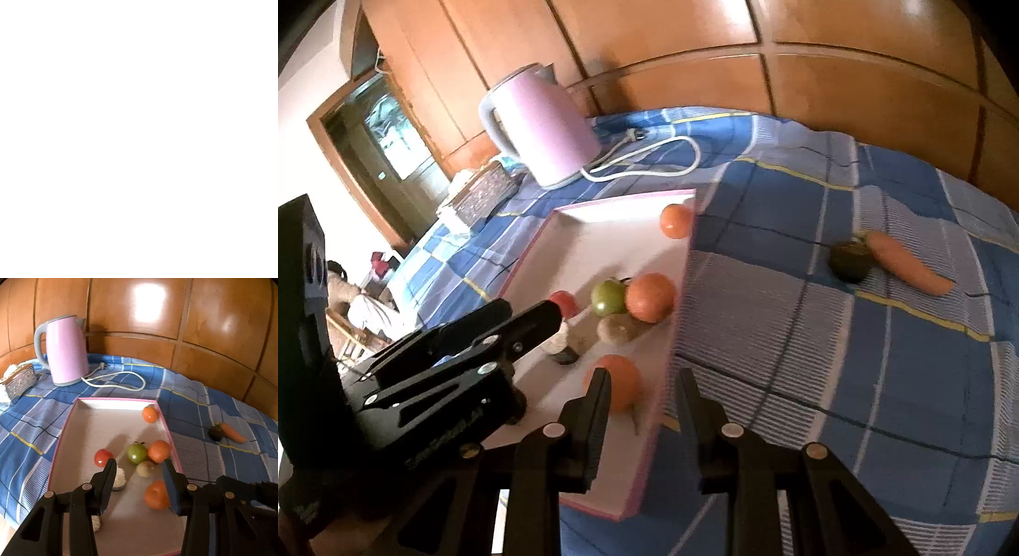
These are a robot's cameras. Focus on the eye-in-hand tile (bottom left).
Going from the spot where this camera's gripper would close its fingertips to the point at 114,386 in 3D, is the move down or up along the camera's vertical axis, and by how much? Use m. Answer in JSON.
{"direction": "up", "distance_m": 0.131}

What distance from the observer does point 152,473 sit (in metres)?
0.18

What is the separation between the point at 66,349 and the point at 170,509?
0.47 m

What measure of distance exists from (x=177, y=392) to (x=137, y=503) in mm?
325

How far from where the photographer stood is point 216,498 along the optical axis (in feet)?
0.21

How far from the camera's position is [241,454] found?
0.25 metres

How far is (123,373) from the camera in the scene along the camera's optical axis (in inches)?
19.08

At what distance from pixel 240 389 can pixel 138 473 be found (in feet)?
1.95

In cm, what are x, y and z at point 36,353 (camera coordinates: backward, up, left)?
(-32.1, 23.6, 36.1)

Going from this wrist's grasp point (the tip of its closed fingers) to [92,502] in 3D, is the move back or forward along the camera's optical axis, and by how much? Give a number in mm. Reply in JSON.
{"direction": "back", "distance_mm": 65}

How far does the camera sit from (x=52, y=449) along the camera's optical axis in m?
0.20

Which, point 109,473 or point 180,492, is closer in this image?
point 180,492

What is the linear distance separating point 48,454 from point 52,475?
2.76 inches

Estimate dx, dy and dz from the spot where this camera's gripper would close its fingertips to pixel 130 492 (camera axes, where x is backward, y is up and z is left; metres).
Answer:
(-0.037, -0.063, 0.011)

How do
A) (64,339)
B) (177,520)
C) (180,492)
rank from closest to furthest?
1. (180,492)
2. (177,520)
3. (64,339)

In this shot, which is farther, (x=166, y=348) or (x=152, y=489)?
(x=166, y=348)

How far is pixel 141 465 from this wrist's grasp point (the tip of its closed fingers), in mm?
58

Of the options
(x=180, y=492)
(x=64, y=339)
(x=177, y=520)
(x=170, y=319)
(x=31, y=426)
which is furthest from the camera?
(x=170, y=319)

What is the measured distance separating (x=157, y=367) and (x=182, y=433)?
30.6cm

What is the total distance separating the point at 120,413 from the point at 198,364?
0.39 m

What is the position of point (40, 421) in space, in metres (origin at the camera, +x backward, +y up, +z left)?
(-0.248, -0.004, 0.234)

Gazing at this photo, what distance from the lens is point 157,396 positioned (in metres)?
0.36

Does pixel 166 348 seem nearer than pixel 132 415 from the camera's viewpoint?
No

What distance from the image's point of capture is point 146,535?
0.385 ft

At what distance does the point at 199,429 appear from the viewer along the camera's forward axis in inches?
11.88

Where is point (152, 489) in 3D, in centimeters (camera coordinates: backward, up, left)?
(-14.8, -9.1, -1.7)

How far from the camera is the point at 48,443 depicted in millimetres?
209
